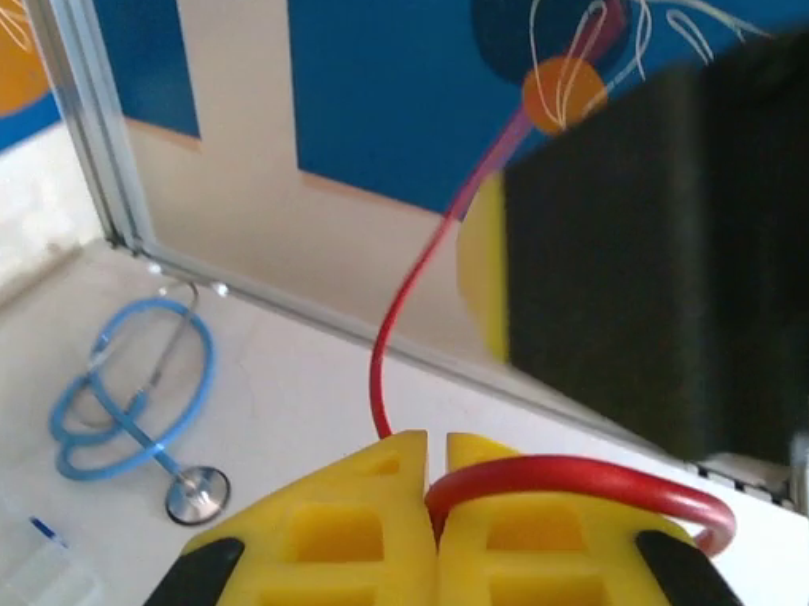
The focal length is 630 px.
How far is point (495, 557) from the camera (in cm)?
6.0
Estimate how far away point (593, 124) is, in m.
0.097
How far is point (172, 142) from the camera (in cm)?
62.9
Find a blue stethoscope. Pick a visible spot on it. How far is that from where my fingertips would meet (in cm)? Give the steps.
Where the fingertips would meet: at (440, 468), depth ≈ 9.4 cm
Blue stethoscope: at (201, 490), depth ≈ 46.0 cm
Forward = object depth - fingertip depth = 46.0 - 9.4 = 36.6 cm
Right of the fingertips ≈ -17.1 cm
Down from the fingertips ≈ 15.4 cm
Total distance = sqrt(forward^2 + right^2 + down^2) = sqrt(36.6^2 + (-17.1)^2 + 15.4^2) = 43.2 cm
